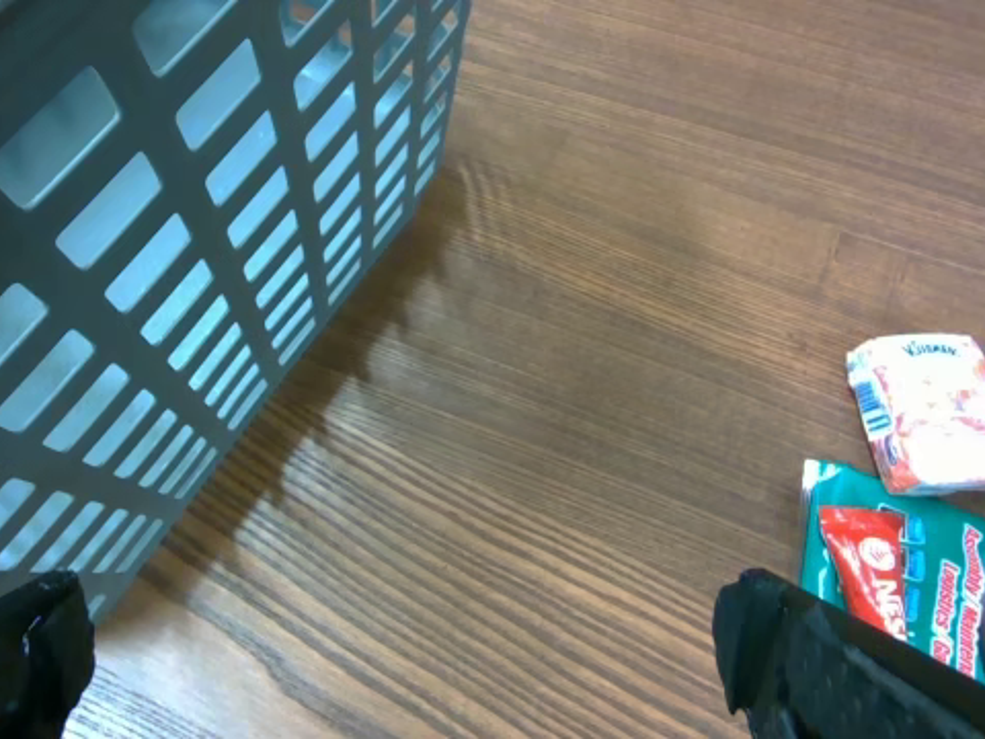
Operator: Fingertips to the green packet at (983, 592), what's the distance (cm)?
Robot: 32.4
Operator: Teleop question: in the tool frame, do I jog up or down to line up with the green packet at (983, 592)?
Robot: down
